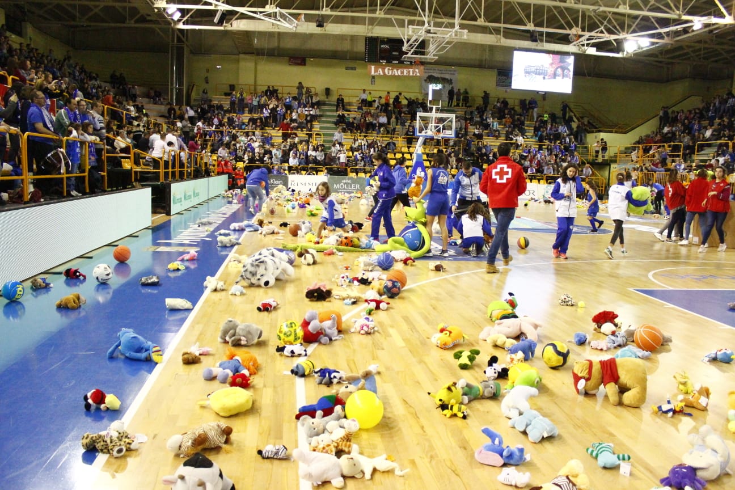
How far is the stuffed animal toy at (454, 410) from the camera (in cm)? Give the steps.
Endpoints: (439, 408), (467, 411)
Real span: about 19.1 cm
Apparent span = sqrt((467 - 439)^2 + (411 - 408)^2) = 28 px
Focal length: about 570 px
Depth = focal length * real span / apparent span = 570 * 19.1 / 28 = 388.8 cm
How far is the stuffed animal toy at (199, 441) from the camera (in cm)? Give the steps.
Endpoints: (166, 447), (232, 430)
Real span: about 39.6 cm
Apparent span = sqrt((232 - 166)^2 + (447 - 430)^2) = 68 px
Depth = focal length * real span / apparent span = 570 * 39.6 / 68 = 331.9 cm
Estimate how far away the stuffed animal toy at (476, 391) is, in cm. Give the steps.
Endpoints: (461, 393), (500, 385)
Real span: about 29.7 cm
Apparent span = sqrt((500 - 461)^2 + (393 - 385)^2) = 40 px
Depth = focal length * real span / apparent span = 570 * 29.7 / 40 = 423.2 cm
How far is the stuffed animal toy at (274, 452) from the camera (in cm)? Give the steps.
Endpoints: (257, 452), (288, 452)
Real span: about 17.7 cm
Apparent span = 288 - 257 = 31 px
Depth = focal length * real span / apparent span = 570 * 17.7 / 31 = 325.5 cm
